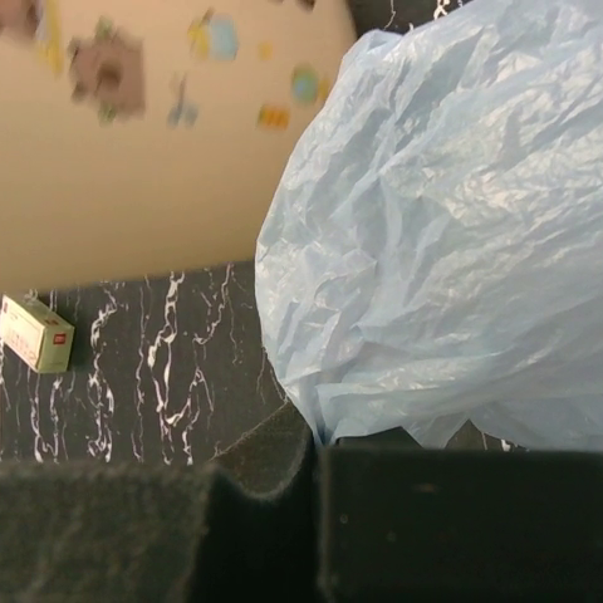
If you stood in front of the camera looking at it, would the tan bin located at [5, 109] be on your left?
no

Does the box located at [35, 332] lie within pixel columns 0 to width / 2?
yes

